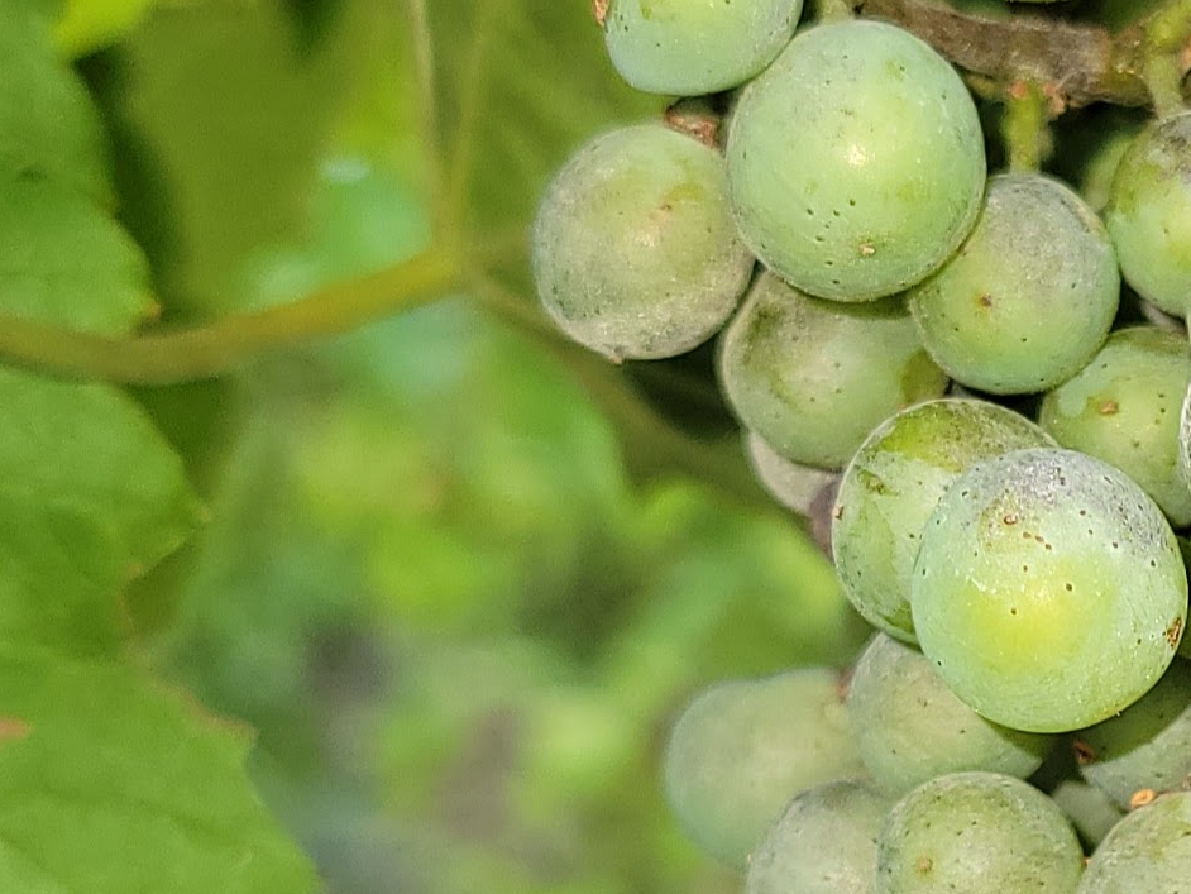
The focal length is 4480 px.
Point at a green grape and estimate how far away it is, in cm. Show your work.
Location: (1050, 588)
Edges: (995, 459), (1103, 717)
Span in pixels = √((1103 - 995)² + (717 - 459)²) = 280 px
True span ≈ 1.4 cm
Depth = focal length · true span / span in pixels = 4480 · 1.4 / 280 = 22.4 cm
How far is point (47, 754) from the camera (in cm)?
29.3
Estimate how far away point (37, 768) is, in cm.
29.2
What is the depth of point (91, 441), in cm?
29.2
